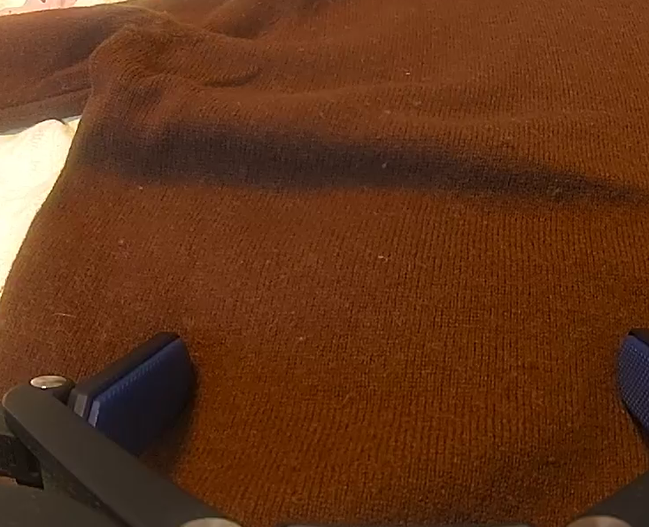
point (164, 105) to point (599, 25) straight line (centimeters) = 18.3
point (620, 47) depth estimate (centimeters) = 23.7
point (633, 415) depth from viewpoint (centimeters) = 12.9
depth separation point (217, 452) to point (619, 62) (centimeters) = 9.2
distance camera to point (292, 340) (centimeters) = 15.4
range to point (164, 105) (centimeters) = 19.4
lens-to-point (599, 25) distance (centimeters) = 25.1
